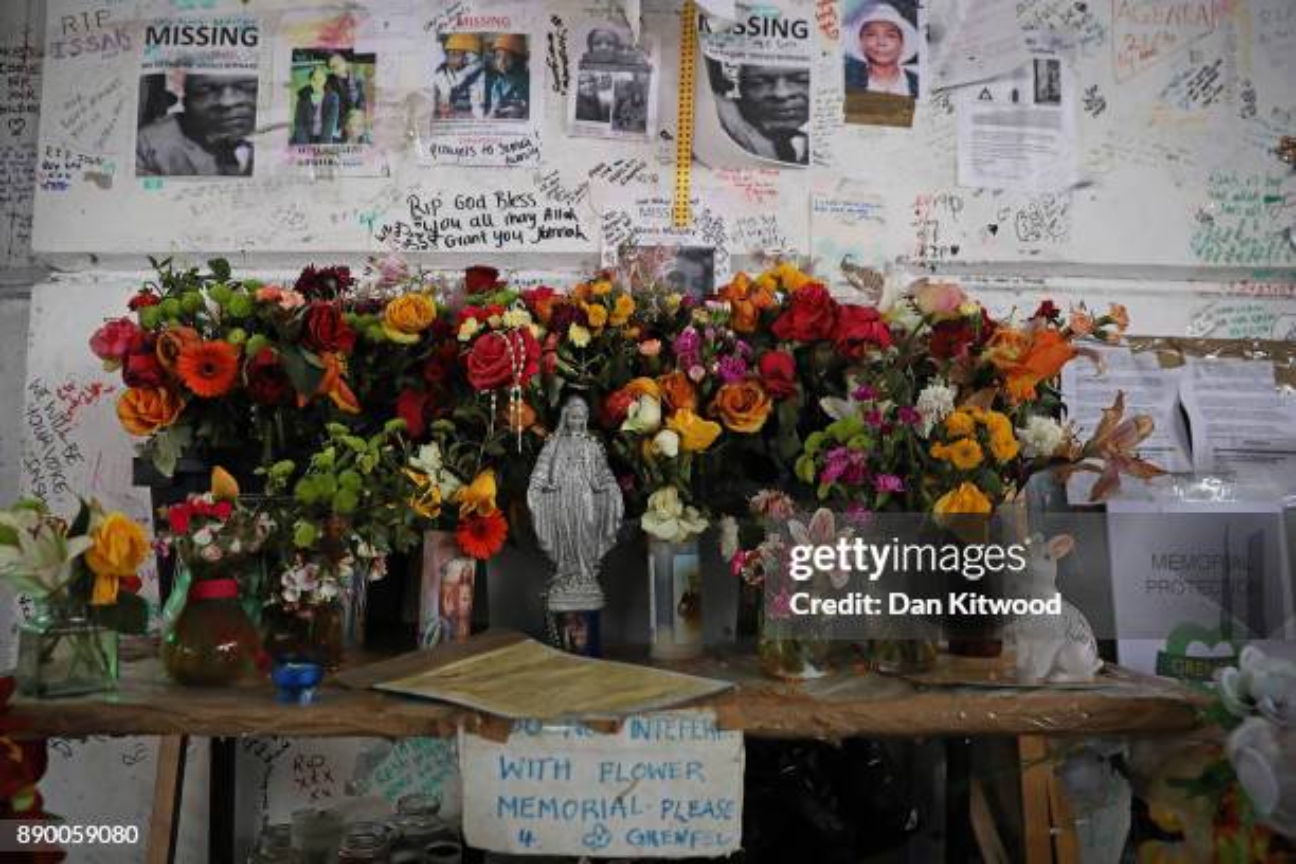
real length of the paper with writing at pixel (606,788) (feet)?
1 ft

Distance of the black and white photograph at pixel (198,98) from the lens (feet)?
7 ft

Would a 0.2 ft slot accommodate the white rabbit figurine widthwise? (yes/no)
No

